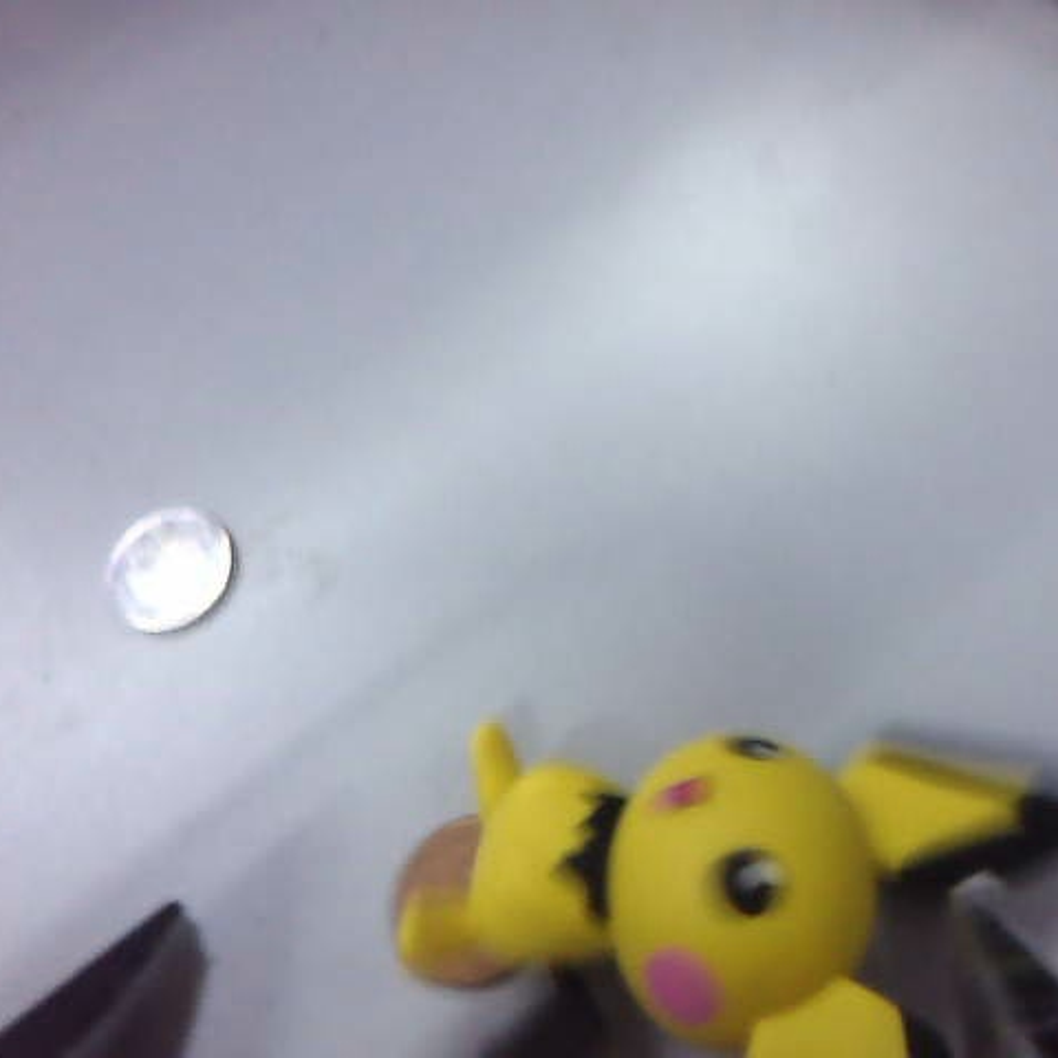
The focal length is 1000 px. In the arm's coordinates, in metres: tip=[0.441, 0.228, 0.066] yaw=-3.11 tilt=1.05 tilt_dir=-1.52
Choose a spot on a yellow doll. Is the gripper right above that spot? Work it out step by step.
Yellow doll: at (710, 884)
Going straight down, the gripper lands at: (586, 930)
Error right in the picture ~ 0.013 m
Error up in the picture ~ 0.004 m
Picture right, in the arm's axes = (cos(yaw), sin(yaw)) = (cos(-3.11), sin(-3.11)) = (-1.000, -0.032)
Picture up, in the arm's axes = (-sin(yaw), cos(yaw)) = (0.032, -1.000)
Move = error right * picture right + error up * picture up = 0.013 * (-1.000, -0.032) + 0.004 * (0.032, -1.000) = (-0.013, -0.004) m
Goal = tip + move = (0.441, 0.228) + (-0.013, -0.004) = (0.428, 0.224) m
Length of the move = sqrt((-0.013)**2 + (-0.004)**2) = 0.014 m
Lined up (within 0.02 m)? 0.014 < 0.02, so yes
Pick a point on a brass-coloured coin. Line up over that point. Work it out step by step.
Brass-coloured coin: at (441, 860)
Going straight down, the gripper lands at: (586, 930)
Error right in the picture ~ -0.022 m
Error up in the picture ~ 0.011 m
Picture right, in the arm's axes = (cos(yaw), sin(yaw)) = (cos(-3.11), sin(-3.11)) = (-1.000, -0.032)
Picture up, in the arm's axes = (-sin(yaw), cos(yaw)) = (0.032, -1.000)
Move = error right * picture right + error up * picture up = -0.022 * (-1.000, -0.032) + 0.011 * (0.032, -1.000) = (0.022, -0.010) m
Goal = tip + move = (0.441, 0.228) + (0.022, -0.010) = (0.463, 0.218) m
Length of the move = sqrt(0.022**2 + (-0.010)**2) = 0.024 m
Lined up before the move (within 0.02 m)? 0.024 >= 0.02, so no
